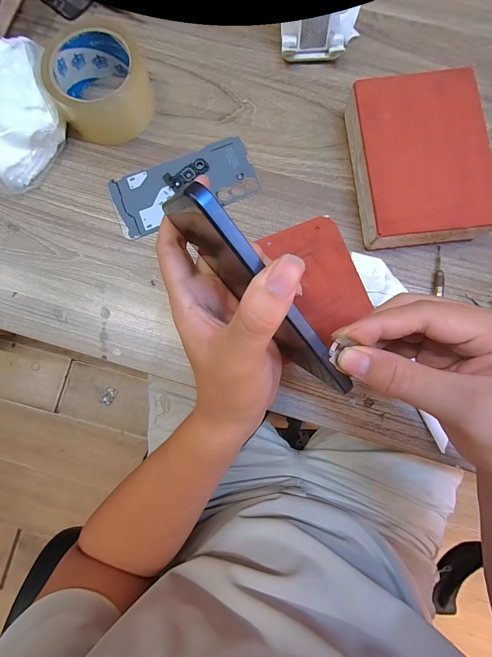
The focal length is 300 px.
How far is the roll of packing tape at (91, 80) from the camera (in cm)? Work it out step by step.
Edges: (69, 26), (136, 137)
True span ≈ 13.5 cm
Span in the image = √((136 − 69)² + (137 − 26)²) = 130 px
Depth = focal length × true span ÷ span in the image = 300 × 13.5 ÷ 130 = 31.2 cm
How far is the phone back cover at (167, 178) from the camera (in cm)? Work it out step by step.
Edges: (116, 213), (251, 163)
True span ≈ 15.4 cm
Span in the image = √((251 − 116)² + (213 − 163)²) = 144 px
Depth = focal length × true span ÷ span in the image = 300 × 15.4 ÷ 144 = 32.1 cm
